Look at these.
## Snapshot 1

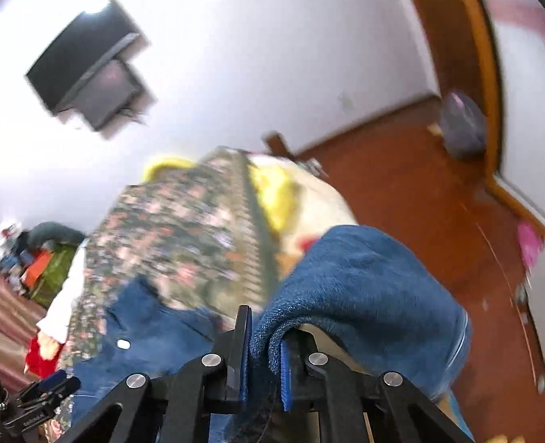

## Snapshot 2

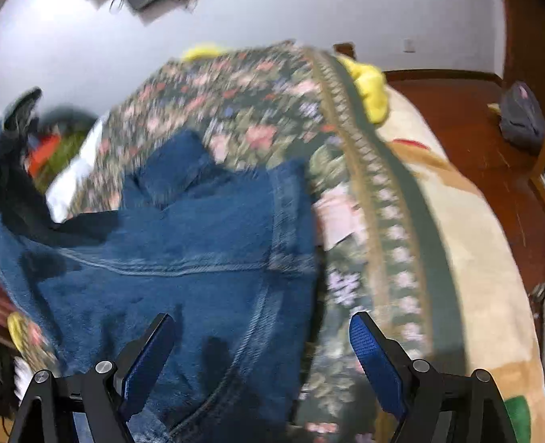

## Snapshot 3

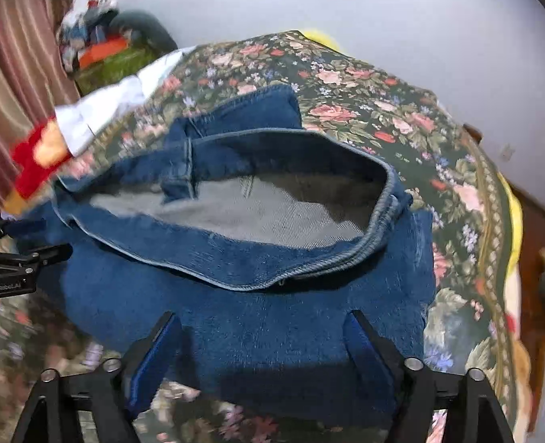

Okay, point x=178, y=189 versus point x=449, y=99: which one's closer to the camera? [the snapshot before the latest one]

point x=178, y=189

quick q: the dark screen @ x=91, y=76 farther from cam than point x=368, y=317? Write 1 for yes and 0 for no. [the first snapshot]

1

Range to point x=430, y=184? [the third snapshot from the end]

1.046 meters

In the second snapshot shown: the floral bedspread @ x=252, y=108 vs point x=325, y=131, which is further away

the floral bedspread @ x=252, y=108

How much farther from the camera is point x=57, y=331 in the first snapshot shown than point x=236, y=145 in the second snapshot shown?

0.229 meters

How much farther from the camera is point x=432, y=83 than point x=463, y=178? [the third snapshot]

0.682 meters

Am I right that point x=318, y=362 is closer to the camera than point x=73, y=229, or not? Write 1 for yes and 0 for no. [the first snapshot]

1

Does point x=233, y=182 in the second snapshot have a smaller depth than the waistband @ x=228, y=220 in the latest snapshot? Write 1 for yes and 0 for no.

0

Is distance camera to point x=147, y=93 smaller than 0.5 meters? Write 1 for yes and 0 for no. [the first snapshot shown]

0

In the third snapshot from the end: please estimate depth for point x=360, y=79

1.432 meters

